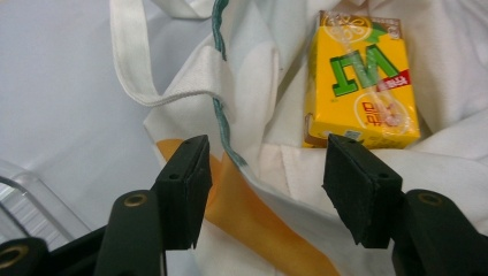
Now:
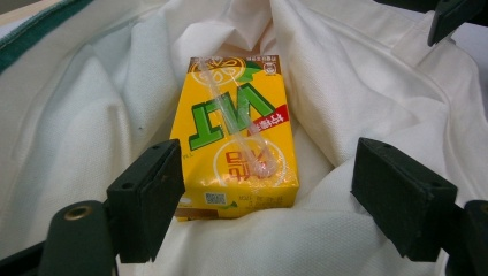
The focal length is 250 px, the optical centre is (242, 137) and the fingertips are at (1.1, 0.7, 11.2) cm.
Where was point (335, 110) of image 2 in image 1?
[452, 81]
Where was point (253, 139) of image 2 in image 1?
[382, 94]
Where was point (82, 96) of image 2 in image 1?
[251, 36]
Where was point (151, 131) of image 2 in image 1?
[285, 73]
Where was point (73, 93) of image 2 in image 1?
[244, 33]
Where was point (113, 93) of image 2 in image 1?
[271, 37]
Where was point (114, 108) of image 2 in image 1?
[274, 51]
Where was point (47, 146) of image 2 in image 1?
[233, 75]
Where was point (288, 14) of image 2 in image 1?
out of view
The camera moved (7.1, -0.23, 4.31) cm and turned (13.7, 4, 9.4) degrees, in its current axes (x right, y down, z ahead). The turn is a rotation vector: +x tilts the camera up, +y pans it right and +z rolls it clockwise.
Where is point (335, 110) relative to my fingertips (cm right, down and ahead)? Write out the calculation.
Match in image 1: (452, 81)
Lens distortion: small
With the camera's turn undone = (452, 81) rotated by (-13.7, -4, -9.4) degrees = (411, 114)
Parallax in x = 411 − 335 = 76 px
Pixels from centre = 411 − 242 = 169 px
Depth = (focal length × move right − pixels from centre × move ahead) / parallax = (250 × 7.1 − 169 × 4.31) / 76 = (1775 − 728.39) / 76 = 1046.61 / 76 = 13.8 cm
Right of the camera = (x − centre x) × depth / focal length = (335 − 242) × 13.8 / 250 = 5.1 cm
Down from the camera = (y − centre y) × depth / focal length = (110 − 137) × 13.8 / 250 = -1.5 cm
From the fingertips = (right, down, depth) − fingertips = (5.1, -1.5, 13.8) − (1.1, 0.7, 11.2) = (4.0, -2.2, 2.6) cm
Would the fingertips close on that exact spot? no
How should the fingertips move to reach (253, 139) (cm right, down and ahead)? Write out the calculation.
Match in image 1: (382, 94)
Lens distortion: small
With the camera's turn undone = (382, 94) rotated by (-13.7, -4, -9.4) degrees = (354, 135)
Parallax in x = 354 − 253 = 101 px
Pixels from centre = 354 − 242 = 112 px
Depth = (focal length × move right − pixels from centre × move ahead) / parallax = (250 × 7.1 − 112 × 4.31) / 101 = (1775 − 482.72) / 101 = 1292.28 / 101 = 12.8 cm
Right of the camera = (x − centre x) × depth / focal length = (253 − 242) × 12.8 / 250 = 0.6 cm
Down from the camera = (y − centre y) × depth / focal length = (139 − 137) × 12.8 / 250 = 0.1 cm
From the fingertips = (right, down, depth) − fingertips = (0.6, 0.1, 12.8) − (1.1, 0.7, 11.2) = (-0.5, -0.6, 1.6) cm
Would the fingertips close on that exact spot? no
